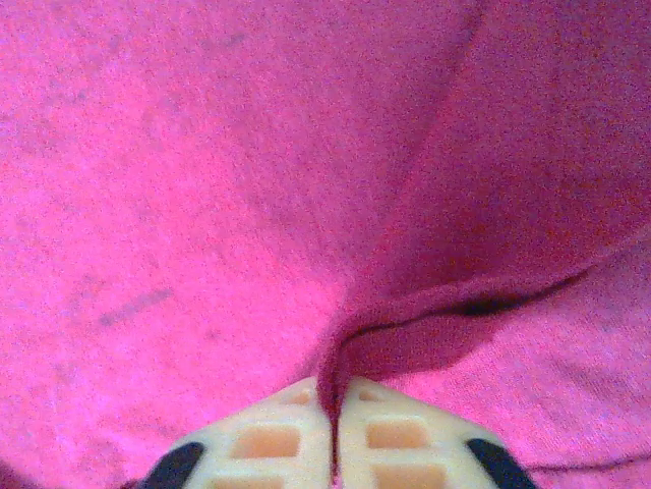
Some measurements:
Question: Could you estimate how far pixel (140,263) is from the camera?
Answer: 15.3 centimetres.

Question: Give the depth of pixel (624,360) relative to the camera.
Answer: 10.4 centimetres.

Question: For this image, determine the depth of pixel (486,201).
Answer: 10.9 centimetres.

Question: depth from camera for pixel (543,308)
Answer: 10.9 centimetres.

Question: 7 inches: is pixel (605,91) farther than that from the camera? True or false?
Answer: False.

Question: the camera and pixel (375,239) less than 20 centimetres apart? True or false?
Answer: True.

